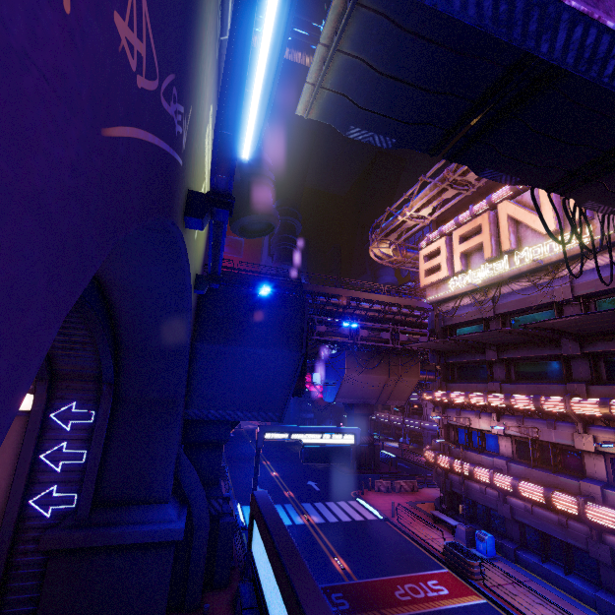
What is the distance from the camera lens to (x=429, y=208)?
25.6 metres

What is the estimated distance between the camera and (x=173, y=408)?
12933 millimetres

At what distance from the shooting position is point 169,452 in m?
12.6

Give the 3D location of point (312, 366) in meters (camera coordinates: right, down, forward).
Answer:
(0.73, 9.17, 48.99)

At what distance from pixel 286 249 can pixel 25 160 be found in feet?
223

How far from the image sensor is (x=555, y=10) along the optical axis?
1269mm

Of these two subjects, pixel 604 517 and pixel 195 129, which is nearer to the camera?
pixel 195 129

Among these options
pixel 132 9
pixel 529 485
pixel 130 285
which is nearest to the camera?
pixel 132 9

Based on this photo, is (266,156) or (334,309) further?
(334,309)

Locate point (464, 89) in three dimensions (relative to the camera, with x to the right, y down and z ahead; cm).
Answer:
(343, -477, 687)

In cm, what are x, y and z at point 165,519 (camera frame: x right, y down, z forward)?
(-530, 790, 1176)

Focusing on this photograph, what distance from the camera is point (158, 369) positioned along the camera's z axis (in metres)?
12.6

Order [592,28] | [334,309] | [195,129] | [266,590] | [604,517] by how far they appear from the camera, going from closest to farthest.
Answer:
[592,28], [266,590], [195,129], [604,517], [334,309]

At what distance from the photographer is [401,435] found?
59.2 metres

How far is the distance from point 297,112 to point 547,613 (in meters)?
22.4

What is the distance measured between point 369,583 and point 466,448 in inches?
463

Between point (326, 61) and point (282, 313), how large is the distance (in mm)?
10210

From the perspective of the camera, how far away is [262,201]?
52.0 feet

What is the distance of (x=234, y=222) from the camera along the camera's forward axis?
1571 centimetres

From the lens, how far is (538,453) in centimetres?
1839

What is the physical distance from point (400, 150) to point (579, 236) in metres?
79.9

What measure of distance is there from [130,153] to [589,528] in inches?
884

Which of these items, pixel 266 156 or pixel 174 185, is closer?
pixel 174 185
